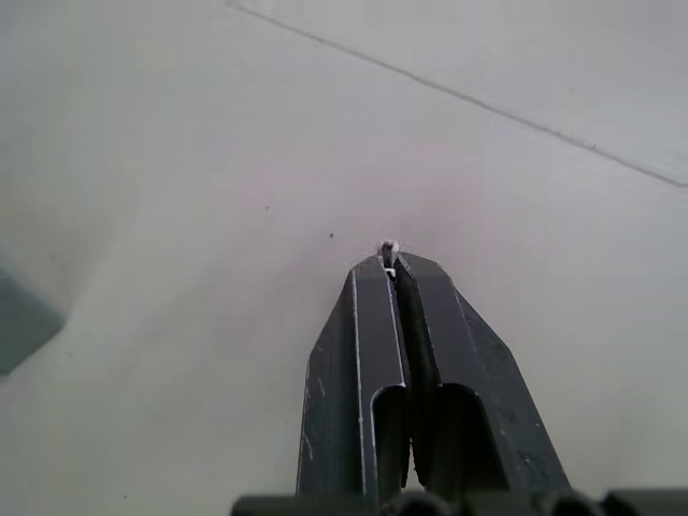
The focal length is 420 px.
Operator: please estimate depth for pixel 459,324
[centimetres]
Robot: Around 6.7 cm.
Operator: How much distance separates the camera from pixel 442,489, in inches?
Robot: Around 2.5 in.
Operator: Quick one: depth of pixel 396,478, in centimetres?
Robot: Around 6.4 cm.
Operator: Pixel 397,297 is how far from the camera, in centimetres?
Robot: Around 7.8 cm.
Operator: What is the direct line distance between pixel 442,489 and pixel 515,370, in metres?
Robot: Around 0.021 m.
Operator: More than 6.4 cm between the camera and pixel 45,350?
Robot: Yes.
